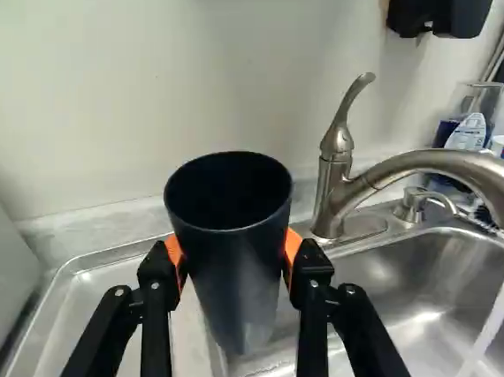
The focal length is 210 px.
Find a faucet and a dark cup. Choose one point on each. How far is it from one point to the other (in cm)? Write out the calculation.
Faucet: pixel (465, 165), depth ~ 18.3 cm
Dark cup: pixel (227, 200), depth ~ 18.6 cm
Difference in the image plane ~ 21.3 cm
Depth difference = 18.6 - 18.3 = 0.3 cm
Straight-line distance = sqrt(difference in the image plane**2 + depth difference**2) = sqrt(21.3**2 + 0.3**2) = 21.3 cm
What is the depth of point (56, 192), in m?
0.353
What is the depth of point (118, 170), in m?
0.362
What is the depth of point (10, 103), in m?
0.285
